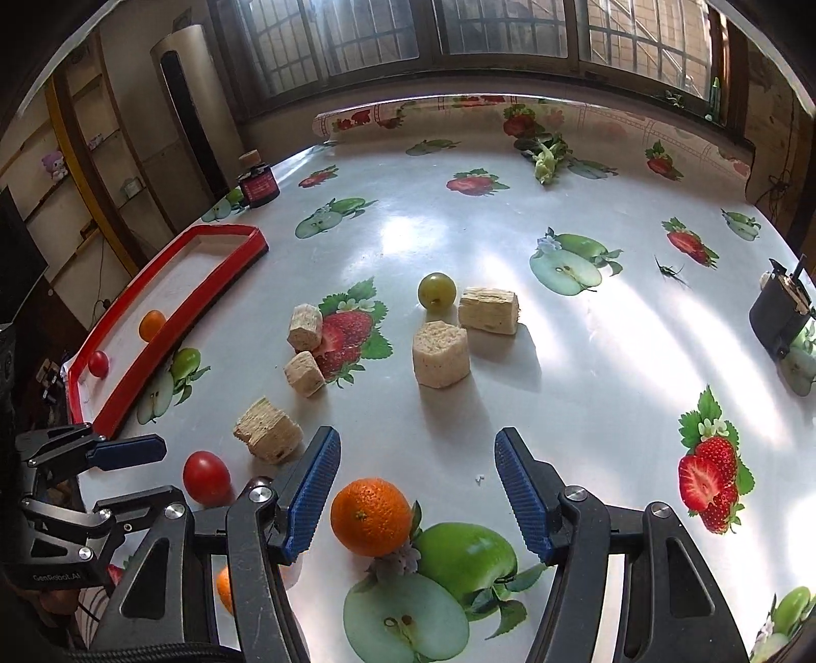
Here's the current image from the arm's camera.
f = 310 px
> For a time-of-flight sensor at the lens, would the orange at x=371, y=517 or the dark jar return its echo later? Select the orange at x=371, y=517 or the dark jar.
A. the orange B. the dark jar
B. the dark jar
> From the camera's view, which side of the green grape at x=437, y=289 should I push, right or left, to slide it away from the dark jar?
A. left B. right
A. left
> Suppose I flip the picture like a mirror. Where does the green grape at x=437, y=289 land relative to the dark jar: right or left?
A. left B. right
A. left
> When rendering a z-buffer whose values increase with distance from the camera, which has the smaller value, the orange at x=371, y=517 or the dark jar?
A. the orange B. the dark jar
A. the orange
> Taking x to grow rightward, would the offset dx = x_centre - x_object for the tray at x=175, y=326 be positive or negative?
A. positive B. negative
A. positive
